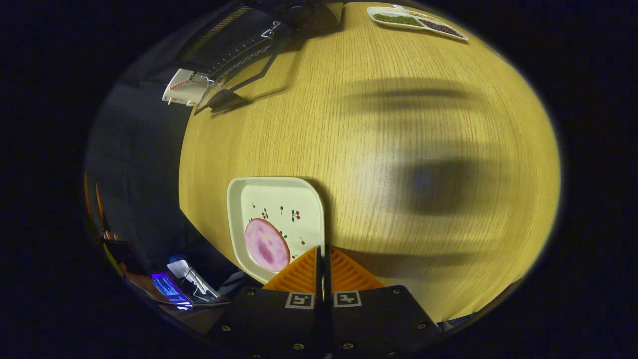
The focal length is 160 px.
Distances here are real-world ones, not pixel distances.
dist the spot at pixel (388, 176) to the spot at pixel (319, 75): 6 in
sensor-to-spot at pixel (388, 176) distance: 5 in
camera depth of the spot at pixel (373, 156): 5 in
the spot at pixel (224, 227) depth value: 10 in
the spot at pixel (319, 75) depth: 6 in
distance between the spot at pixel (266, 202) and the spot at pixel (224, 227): 7 in
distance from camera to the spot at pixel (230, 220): 8 in
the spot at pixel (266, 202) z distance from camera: 7 in
